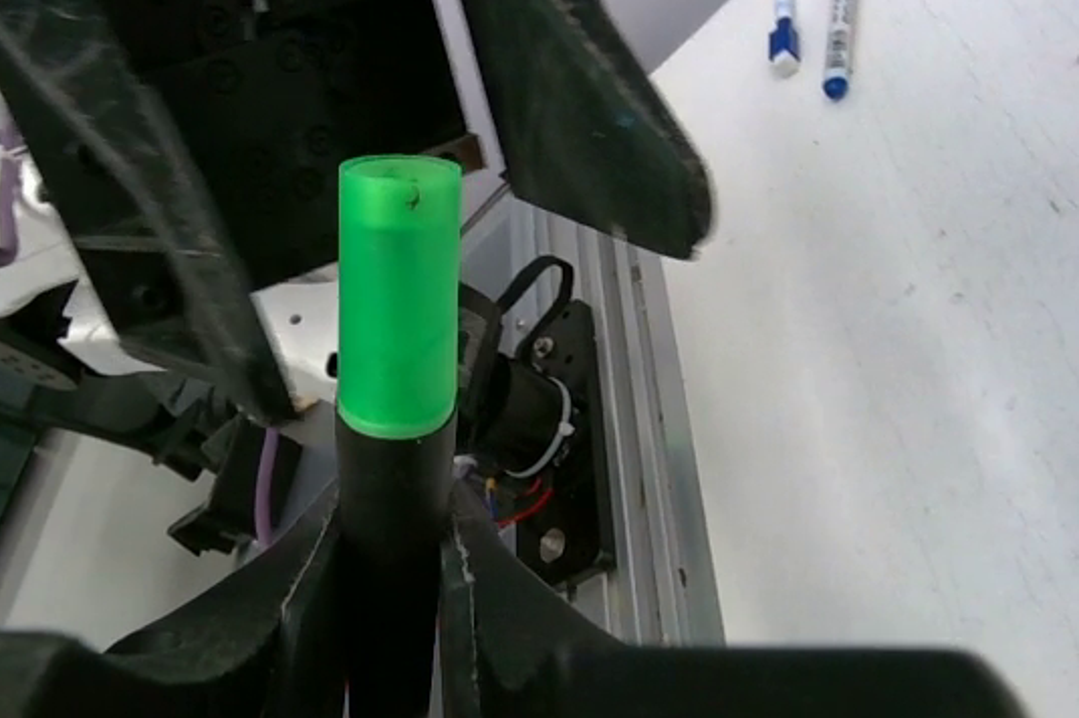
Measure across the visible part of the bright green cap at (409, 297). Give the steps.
Physical span ≈ 1.4 cm
Endpoints: (340, 297), (457, 298)
Span in pixels = √((457 − 340)² + (298 − 297)²) = 117 px
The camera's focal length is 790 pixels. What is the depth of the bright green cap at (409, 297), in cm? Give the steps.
Distance = focal length × physical span / span in pixels = 790 × 1.4 / 117 = 9.5 cm
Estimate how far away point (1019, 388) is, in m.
0.281
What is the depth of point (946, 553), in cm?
27.8
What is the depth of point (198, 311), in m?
0.111
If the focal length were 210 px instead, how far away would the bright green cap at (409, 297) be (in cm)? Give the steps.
Distance = focal length × physical span / span in pixels = 210 × 1.4 / 117 = 2.5 cm
